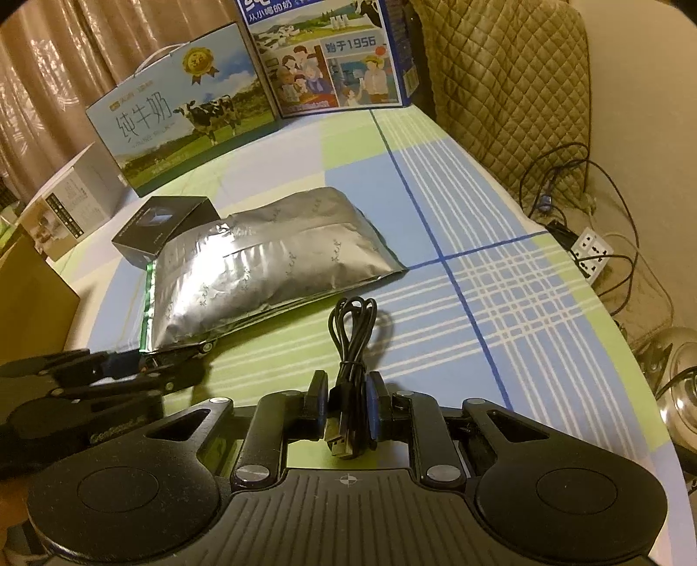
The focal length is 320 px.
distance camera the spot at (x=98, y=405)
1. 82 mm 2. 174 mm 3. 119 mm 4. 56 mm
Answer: 3
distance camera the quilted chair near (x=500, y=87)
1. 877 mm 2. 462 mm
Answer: 2
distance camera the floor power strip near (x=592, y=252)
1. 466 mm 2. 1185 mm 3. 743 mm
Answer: 1
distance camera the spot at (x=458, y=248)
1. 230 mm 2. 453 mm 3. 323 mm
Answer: 1
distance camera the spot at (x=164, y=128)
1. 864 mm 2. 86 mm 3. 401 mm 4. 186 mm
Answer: 3
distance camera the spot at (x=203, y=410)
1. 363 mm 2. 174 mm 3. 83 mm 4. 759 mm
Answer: 3
